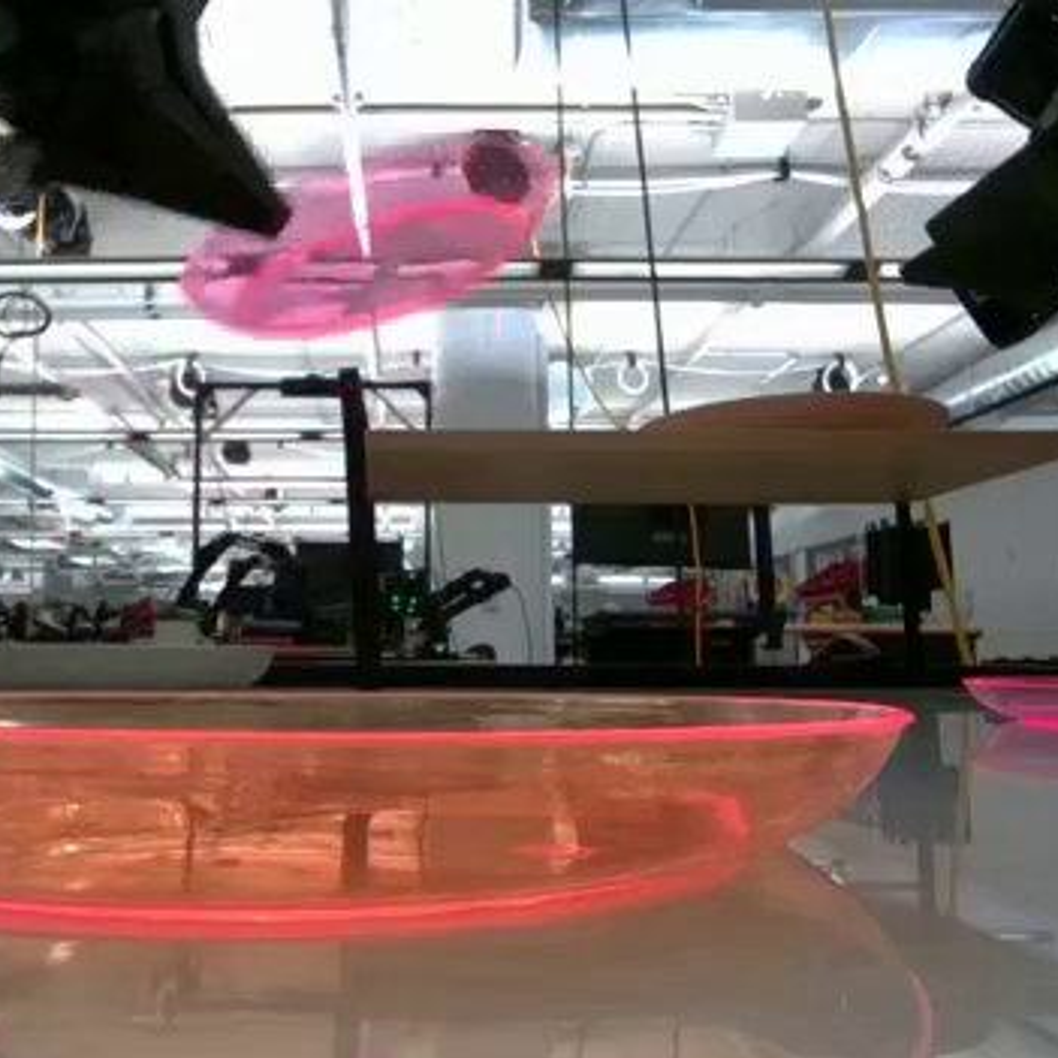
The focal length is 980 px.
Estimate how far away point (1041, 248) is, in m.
0.396
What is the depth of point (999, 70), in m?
0.416
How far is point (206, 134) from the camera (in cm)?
31.7
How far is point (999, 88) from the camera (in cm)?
42.2
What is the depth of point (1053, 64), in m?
0.398
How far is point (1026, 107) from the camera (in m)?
0.418
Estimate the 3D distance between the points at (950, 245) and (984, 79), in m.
0.092
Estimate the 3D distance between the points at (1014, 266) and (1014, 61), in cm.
9.2
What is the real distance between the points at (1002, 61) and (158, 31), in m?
0.346
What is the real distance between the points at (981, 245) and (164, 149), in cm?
31.9
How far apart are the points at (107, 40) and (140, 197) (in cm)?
5.5
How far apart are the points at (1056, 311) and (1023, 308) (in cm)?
3.1
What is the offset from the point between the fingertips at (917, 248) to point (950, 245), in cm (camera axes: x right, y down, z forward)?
2.1, -0.6, 1.5
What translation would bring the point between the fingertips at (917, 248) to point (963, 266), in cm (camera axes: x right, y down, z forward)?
2.4, 0.4, 1.2
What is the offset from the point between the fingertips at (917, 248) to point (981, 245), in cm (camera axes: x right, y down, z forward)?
3.4, -0.6, 1.7
